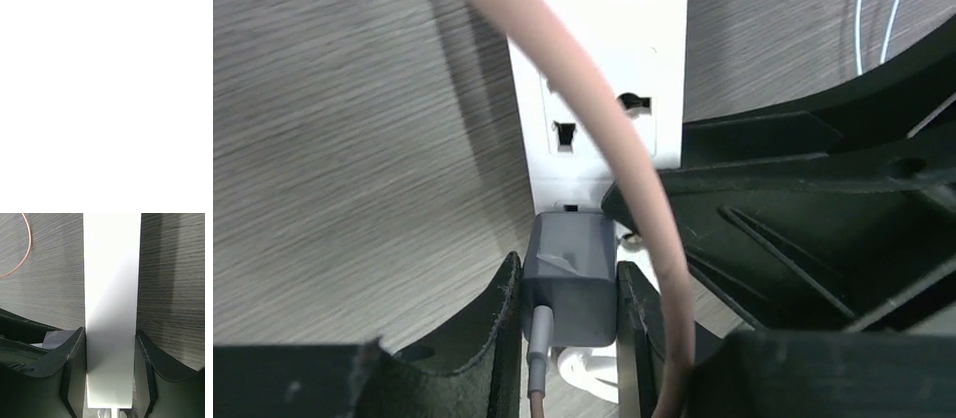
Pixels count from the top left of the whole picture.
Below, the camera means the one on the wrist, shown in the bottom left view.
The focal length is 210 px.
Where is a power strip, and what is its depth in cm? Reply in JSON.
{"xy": [110, 287], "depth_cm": 12.0}
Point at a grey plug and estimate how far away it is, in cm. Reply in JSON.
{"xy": [55, 338], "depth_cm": 15.6}
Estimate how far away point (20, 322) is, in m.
0.161
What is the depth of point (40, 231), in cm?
26.6
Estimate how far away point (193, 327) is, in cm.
13.7
